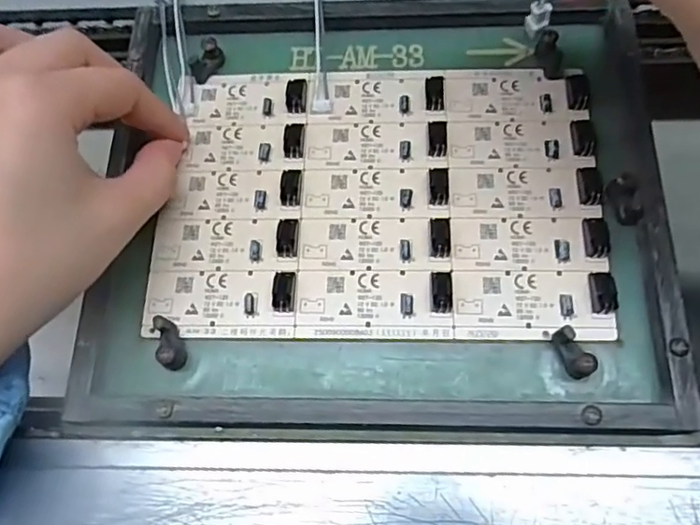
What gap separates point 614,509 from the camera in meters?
0.198

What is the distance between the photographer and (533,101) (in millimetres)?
264

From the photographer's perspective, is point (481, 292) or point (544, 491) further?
point (481, 292)

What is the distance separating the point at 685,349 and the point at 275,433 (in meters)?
0.159

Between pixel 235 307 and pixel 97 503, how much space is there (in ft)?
0.288

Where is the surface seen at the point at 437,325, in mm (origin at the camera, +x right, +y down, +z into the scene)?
(36, 26, 233)

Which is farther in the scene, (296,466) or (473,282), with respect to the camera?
(473,282)

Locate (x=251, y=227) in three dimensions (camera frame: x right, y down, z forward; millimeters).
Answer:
(-43, -15, 253)

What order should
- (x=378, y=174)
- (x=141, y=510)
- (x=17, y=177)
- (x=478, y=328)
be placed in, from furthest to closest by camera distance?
(x=378, y=174)
(x=478, y=328)
(x=141, y=510)
(x=17, y=177)

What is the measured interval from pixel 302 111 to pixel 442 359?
131 mm

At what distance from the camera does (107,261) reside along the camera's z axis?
0.212 m

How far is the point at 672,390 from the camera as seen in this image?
0.212 metres

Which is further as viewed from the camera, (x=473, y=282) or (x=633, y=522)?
(x=473, y=282)

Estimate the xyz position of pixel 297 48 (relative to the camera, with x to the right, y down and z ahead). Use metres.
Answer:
(-0.026, -0.105, 0.282)

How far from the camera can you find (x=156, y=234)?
25.5 cm

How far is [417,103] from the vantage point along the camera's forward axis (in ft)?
0.871

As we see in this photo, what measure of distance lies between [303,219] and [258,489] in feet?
0.364

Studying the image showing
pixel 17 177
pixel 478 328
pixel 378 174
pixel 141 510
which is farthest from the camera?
pixel 378 174

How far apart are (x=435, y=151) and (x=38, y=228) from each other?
16.0cm

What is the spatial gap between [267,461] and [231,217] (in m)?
0.106

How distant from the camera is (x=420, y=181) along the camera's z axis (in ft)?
0.831

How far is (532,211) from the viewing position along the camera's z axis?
247 millimetres

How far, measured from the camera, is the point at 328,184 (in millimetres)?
257
